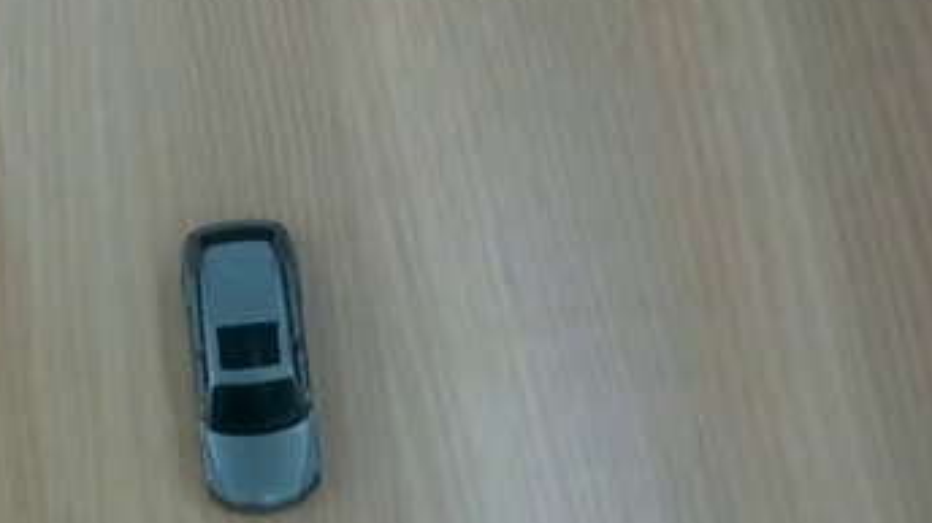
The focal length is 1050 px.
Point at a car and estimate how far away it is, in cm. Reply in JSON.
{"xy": [239, 264], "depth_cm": 23.6}
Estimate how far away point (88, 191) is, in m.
0.254
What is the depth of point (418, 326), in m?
0.264
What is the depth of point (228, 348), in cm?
23.2
